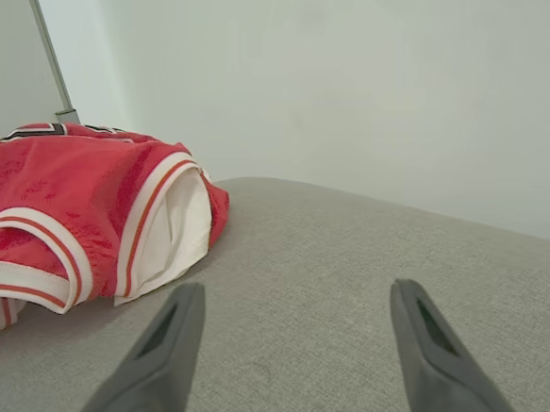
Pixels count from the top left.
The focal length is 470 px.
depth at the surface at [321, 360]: 24.5 centimeters
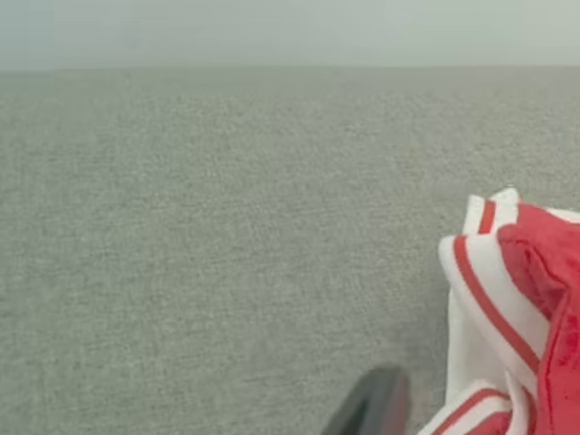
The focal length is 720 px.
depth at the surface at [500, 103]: 37.2 centimeters
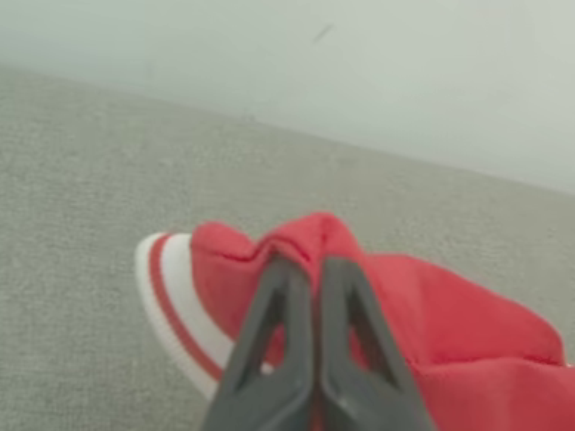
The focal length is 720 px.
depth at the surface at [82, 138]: 33.7 centimeters
